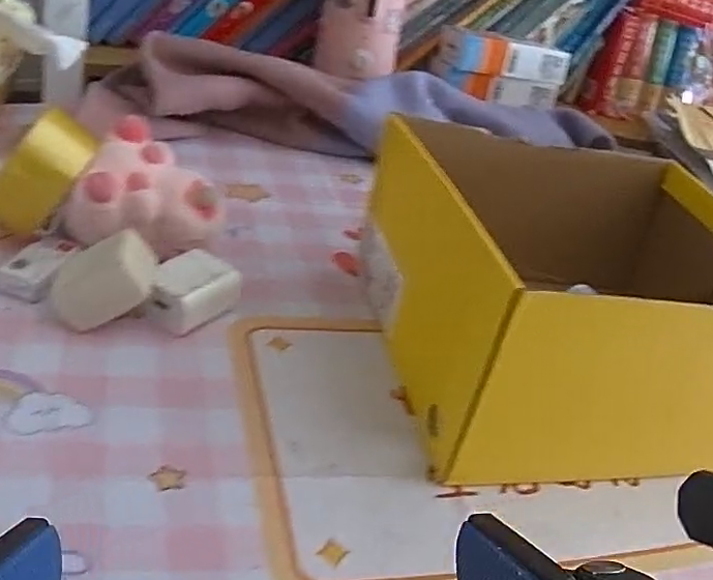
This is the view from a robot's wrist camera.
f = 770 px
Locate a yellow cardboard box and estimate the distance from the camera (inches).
(602, 395), 14.5 in

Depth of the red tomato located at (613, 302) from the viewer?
not in this picture

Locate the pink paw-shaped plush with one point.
(142, 198)

